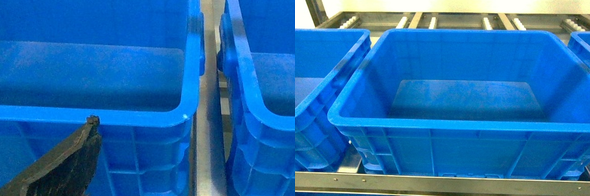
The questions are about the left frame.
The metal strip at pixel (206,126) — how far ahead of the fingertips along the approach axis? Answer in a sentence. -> Counting only the direction the gripper points, the metal strip at pixel (206,126) is ahead of the jaw tips by 0.242 metres.
